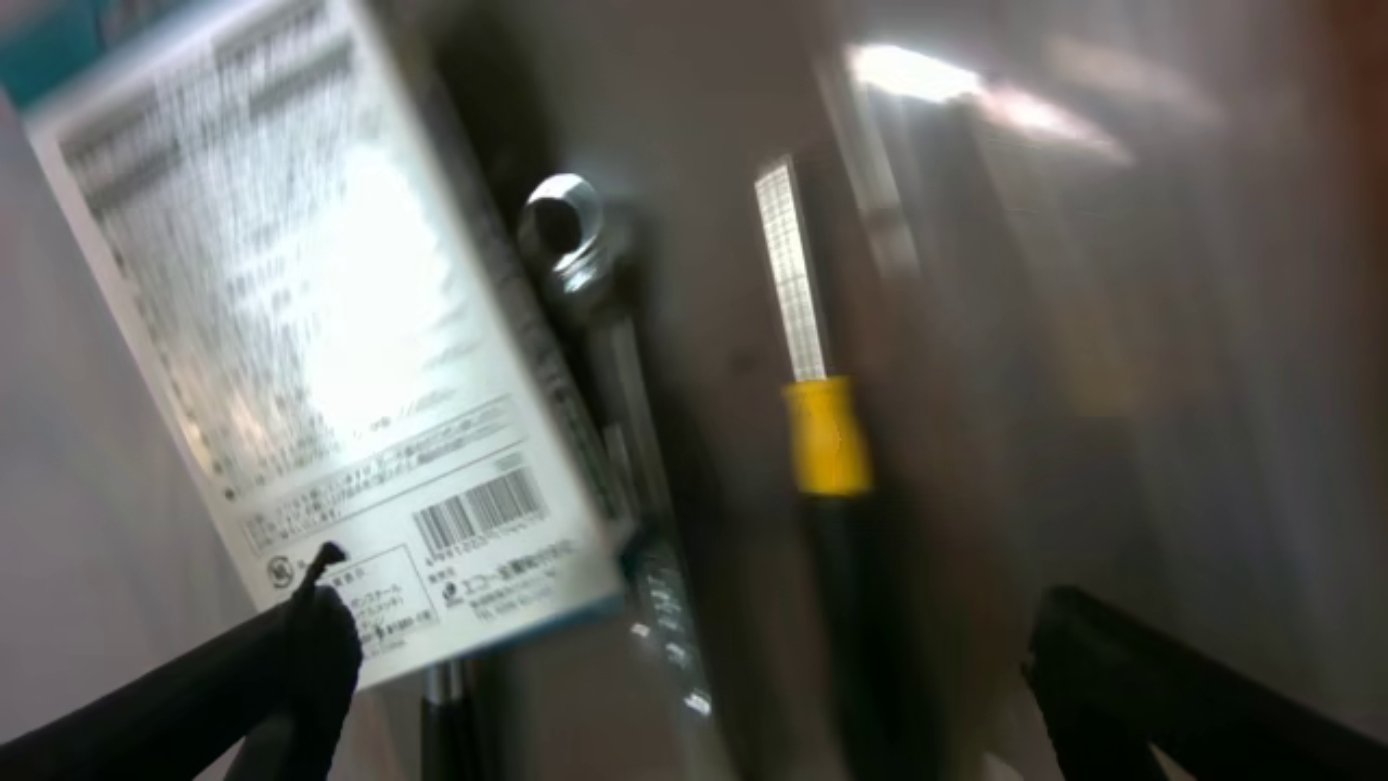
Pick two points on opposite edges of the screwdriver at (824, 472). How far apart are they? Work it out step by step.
Real size ≈ 1.6 cm
Edges: (797, 478), (870, 464)
Apparent size = √((870 - 797)² + (478 - 464)²) = 74 px
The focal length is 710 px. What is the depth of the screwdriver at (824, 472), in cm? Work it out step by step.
Distance from the camera = focal length × real size / apparent size = 710 × 1.6 / 74 = 15.4 cm
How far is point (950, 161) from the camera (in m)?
0.15
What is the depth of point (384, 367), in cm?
12.8
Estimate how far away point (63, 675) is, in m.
0.20
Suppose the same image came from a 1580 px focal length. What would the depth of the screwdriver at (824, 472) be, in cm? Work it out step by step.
Distance from the camera = focal length × real size / apparent size = 1580 × 1.6 / 74 = 34.2 cm
